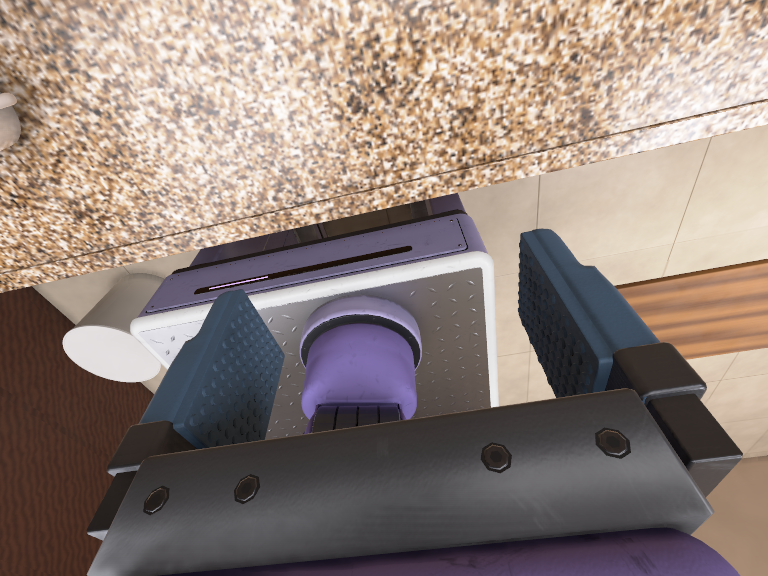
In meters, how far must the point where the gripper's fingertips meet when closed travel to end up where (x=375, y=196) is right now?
0.35

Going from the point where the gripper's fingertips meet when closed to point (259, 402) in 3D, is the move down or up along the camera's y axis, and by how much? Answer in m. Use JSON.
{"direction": "down", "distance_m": 0.034}

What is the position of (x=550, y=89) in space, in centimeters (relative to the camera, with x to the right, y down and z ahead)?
(18.2, -21.8, 39.0)

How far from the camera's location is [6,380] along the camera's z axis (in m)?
1.53

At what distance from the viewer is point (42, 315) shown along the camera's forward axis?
1.72 meters

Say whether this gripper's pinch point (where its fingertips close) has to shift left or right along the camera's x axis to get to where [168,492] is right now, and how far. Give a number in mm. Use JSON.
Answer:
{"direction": "left", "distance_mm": 41}

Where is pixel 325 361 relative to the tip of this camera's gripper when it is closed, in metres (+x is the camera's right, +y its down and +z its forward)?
(-0.078, 0.091, 0.336)

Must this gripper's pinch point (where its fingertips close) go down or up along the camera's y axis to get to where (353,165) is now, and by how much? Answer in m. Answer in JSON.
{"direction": "up", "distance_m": 0.156}

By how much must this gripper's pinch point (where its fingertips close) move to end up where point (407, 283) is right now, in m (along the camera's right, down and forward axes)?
(0.033, -0.012, 0.378)

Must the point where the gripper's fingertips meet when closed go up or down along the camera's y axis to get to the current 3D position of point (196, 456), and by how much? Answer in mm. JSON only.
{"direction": "down", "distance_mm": 28}

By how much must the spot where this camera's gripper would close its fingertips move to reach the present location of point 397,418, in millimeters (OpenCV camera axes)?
(14, 145, 277)

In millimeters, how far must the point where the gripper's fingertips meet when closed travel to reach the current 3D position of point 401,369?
354

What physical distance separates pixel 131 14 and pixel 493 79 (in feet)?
1.19

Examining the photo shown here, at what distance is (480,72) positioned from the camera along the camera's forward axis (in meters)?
0.38

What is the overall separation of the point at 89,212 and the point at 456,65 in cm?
49.4

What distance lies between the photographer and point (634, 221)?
1547 mm

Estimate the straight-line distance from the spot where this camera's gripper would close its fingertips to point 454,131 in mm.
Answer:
351

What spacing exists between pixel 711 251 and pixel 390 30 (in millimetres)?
2008

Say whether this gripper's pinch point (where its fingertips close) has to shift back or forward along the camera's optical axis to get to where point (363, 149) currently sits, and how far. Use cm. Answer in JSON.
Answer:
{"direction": "forward", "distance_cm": 29.5}

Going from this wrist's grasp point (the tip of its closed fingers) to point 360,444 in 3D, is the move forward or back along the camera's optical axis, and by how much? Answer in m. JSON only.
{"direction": "back", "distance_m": 0.067}
